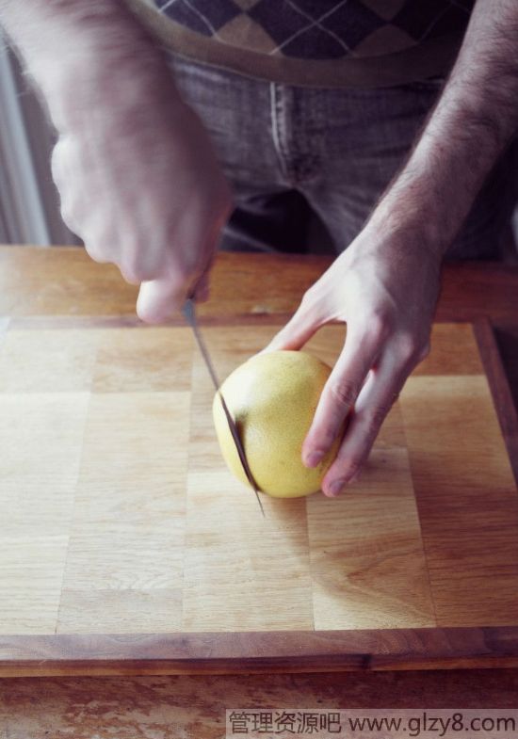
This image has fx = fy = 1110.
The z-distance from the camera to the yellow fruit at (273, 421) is 74.3 centimeters.
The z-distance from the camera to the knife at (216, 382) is 77.2 centimeters.
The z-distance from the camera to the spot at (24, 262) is 95.9 centimeters.
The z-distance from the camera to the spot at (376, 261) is 75.3 centimeters.
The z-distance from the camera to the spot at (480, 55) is 80.0 centimeters.
